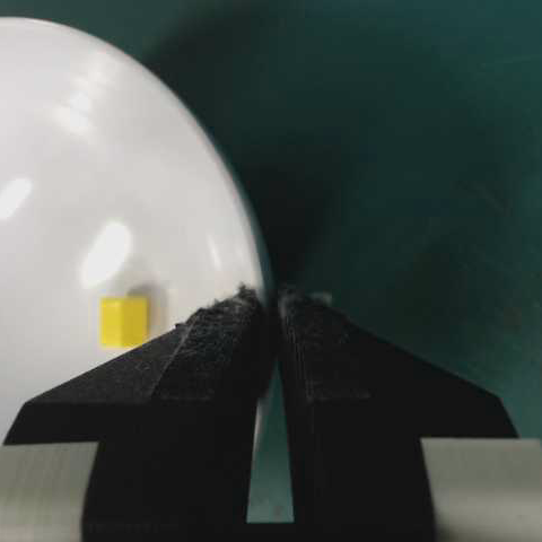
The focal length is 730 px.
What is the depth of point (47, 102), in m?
0.201
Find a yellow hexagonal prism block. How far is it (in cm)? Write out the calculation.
Position in the image: (122, 318)
Opposite edges: (99, 321), (148, 321)
Size in pixels = 148 − 99 = 49 px
True size ≈ 1.4 cm
Distance = focal length × true size ÷ size in pixels = 730 × 1.4 ÷ 49 = 20.9 cm
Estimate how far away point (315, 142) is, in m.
0.231
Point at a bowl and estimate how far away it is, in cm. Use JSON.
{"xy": [27, 134], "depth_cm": 21.4}
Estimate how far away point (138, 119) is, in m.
0.194
